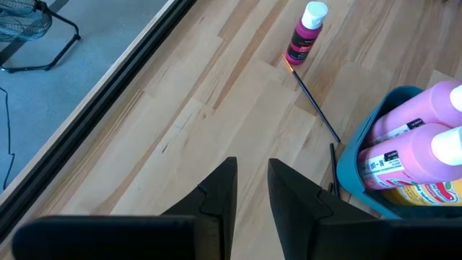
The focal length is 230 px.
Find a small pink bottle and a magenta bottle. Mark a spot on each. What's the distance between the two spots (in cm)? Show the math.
Small pink bottle: at (416, 159), depth ~ 19.3 cm
Magenta bottle: at (308, 28), depth ~ 30.2 cm
Gap in the image plane ~ 16.6 cm
Depth gap = 30.2 - 19.3 = 10.9 cm
Total distance = sqrt(gap in the image plane**2 + depth gap**2) = sqrt(16.6**2 + 10.9**2) = 19.9 cm
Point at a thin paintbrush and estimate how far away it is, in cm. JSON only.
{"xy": [294, 72], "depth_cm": 36.8}
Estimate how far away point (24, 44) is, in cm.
138.6
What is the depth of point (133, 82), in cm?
36.1
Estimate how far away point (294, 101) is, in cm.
35.6
